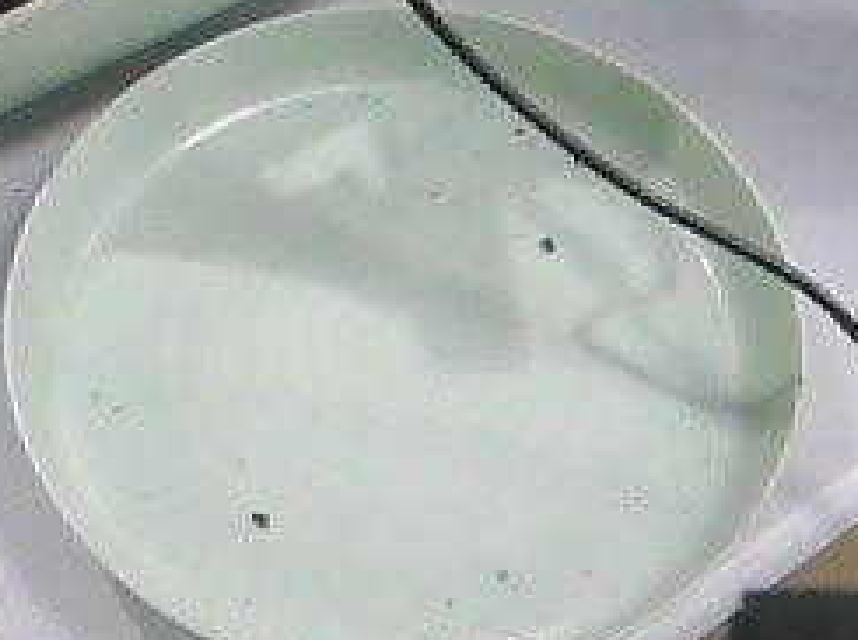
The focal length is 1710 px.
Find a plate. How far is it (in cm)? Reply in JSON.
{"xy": [379, 393], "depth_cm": 40.1}
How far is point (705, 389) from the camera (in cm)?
40.4
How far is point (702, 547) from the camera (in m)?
0.374
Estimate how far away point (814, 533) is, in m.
0.393
